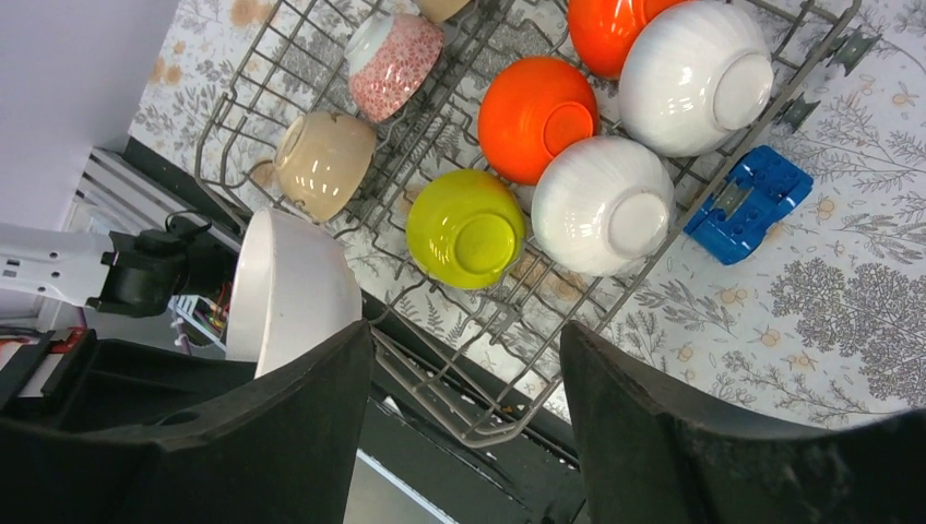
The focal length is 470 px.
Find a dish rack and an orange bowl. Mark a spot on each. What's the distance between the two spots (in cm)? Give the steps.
Dish rack: pixel (287, 82), depth ≈ 58.1 cm
Orange bowl: pixel (538, 114), depth ≈ 37.2 cm
Difference in the image plane ≈ 29.9 cm
Depth difference = 58.1 - 37.2 = 20.9 cm
Distance = sqrt(difference in the image plane^2 + depth difference^2) = sqrt(29.9^2 + 20.9^2) = 36.5 cm
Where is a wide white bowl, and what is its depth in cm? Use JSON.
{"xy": [297, 302], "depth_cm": 21.1}
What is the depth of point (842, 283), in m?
0.383
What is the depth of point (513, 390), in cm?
47.4
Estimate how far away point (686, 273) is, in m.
0.423
